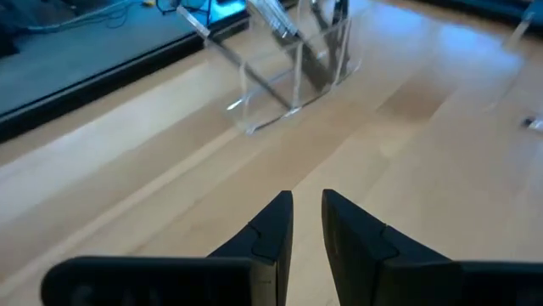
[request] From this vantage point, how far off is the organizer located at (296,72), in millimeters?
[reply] The z-distance from the camera to the organizer located at (296,72) is 289 mm.
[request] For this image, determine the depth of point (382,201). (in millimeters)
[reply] Seen from the camera, point (382,201) lies at a depth of 220 mm.
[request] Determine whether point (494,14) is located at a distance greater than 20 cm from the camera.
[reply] yep
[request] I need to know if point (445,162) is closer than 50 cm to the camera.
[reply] yep
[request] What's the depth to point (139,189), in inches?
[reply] The distance from the camera to point (139,189) is 9 in.
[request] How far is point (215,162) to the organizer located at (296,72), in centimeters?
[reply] The direct distance between point (215,162) and the organizer located at (296,72) works out to 13 cm.
